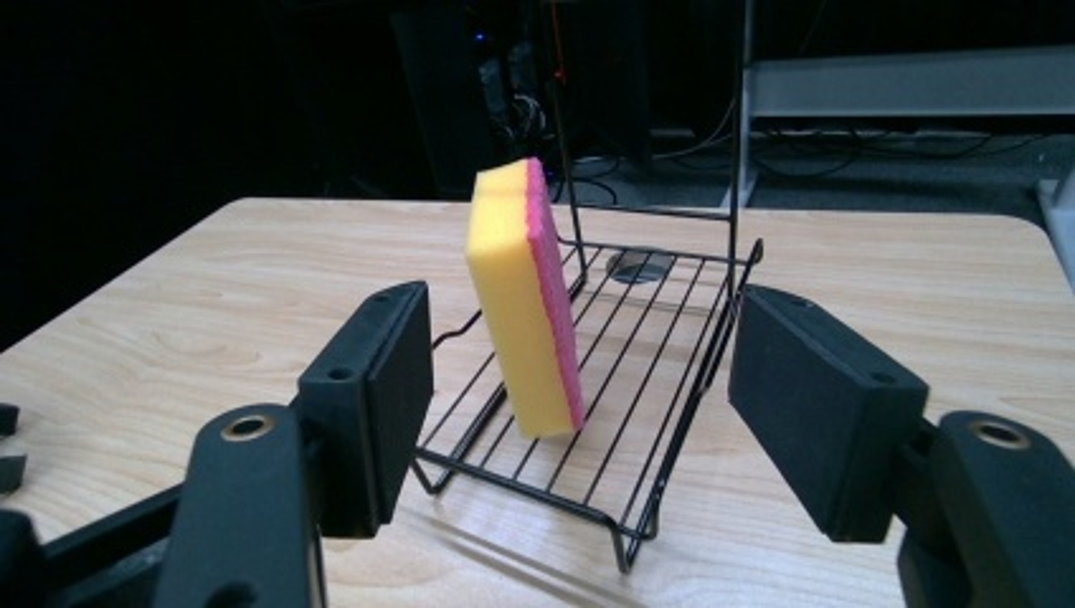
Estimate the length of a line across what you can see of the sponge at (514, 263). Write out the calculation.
True span ≈ 12.3 cm
Opposite edges: (496, 167), (547, 433)
Apparent span = √((547 - 496)² + (433 - 167)²) = 271 px
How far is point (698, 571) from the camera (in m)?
0.232
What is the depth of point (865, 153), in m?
1.683
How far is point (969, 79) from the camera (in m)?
1.222
